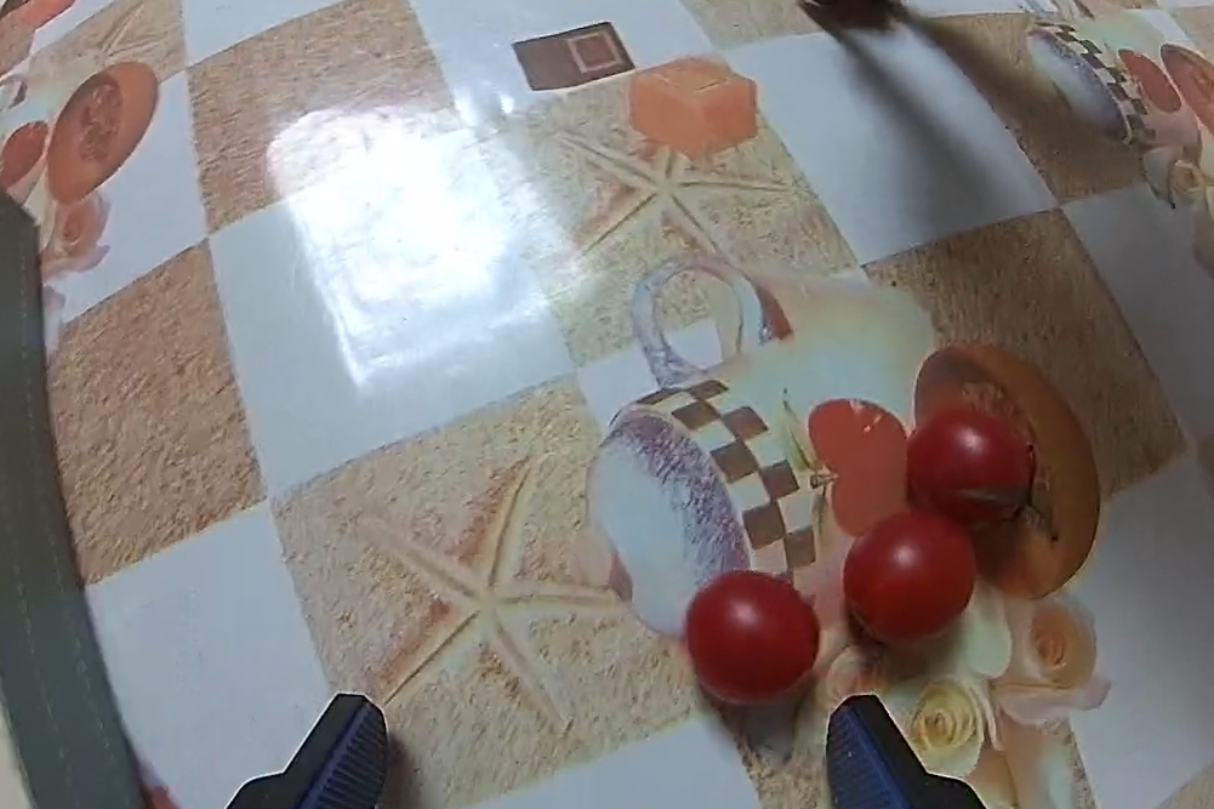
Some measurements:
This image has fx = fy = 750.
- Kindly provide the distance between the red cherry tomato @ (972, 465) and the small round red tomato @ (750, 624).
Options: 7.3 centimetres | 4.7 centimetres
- 4.7 centimetres
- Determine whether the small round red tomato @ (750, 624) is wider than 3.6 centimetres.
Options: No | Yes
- No
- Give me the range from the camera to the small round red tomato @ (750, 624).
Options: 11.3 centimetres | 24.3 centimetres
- 11.3 centimetres
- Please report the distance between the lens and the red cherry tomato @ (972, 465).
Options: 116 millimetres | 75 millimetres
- 116 millimetres
